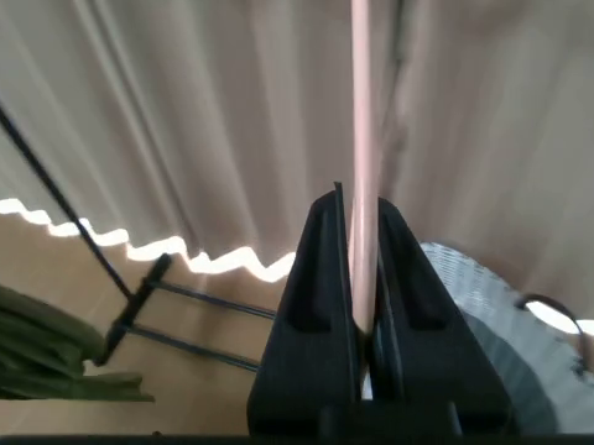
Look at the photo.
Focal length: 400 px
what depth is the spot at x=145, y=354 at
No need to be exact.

approximately 111 cm

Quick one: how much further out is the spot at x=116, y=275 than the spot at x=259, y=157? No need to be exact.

approximately 31 cm

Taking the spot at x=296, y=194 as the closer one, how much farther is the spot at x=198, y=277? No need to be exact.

approximately 25 cm

